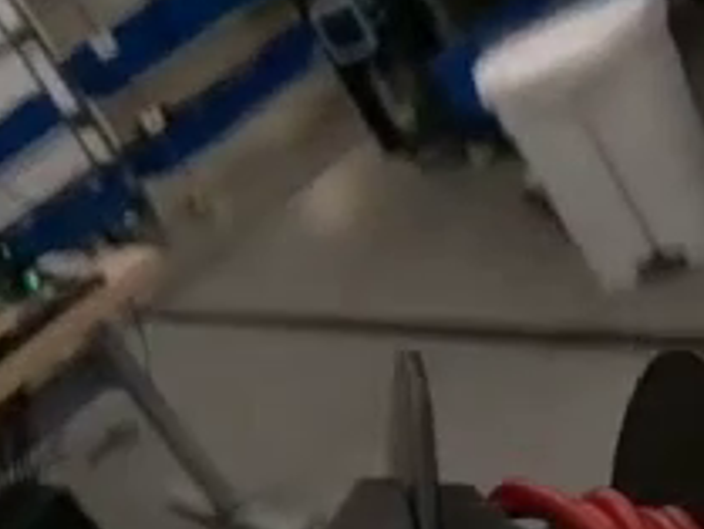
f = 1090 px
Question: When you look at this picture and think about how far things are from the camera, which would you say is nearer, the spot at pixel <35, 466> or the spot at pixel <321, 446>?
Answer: The spot at pixel <35, 466>.

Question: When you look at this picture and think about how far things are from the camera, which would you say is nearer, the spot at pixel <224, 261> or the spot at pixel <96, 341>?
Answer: The spot at pixel <96, 341>.

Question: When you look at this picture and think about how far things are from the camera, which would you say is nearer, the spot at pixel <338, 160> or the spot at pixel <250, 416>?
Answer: The spot at pixel <250, 416>.

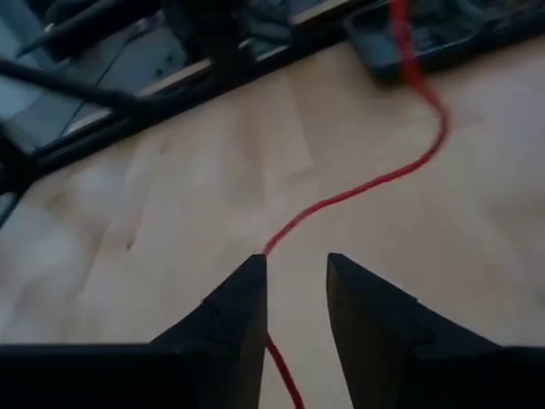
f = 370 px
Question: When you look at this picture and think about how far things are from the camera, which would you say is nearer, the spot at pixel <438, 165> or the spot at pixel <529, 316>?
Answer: The spot at pixel <529, 316>.

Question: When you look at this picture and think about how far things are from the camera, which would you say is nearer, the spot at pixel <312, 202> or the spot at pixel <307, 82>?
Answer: The spot at pixel <312, 202>.

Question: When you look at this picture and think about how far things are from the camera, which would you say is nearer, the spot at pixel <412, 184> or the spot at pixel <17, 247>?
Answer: The spot at pixel <412, 184>.

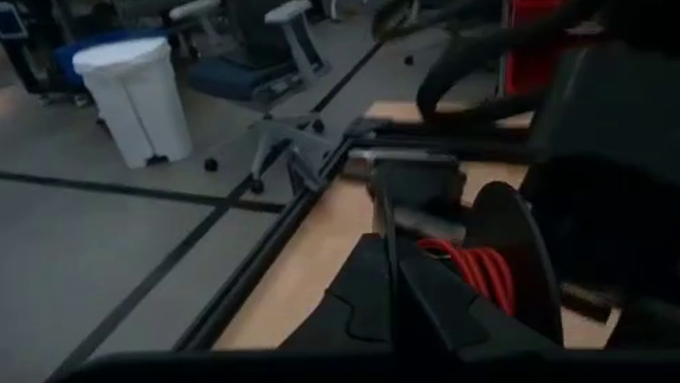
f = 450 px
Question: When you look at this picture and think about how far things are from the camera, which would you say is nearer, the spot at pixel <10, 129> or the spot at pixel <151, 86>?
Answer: The spot at pixel <151, 86>.

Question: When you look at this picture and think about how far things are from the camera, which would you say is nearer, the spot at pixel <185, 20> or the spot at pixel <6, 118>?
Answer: The spot at pixel <185, 20>.

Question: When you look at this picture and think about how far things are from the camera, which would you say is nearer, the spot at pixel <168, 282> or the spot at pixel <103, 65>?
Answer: The spot at pixel <168, 282>.

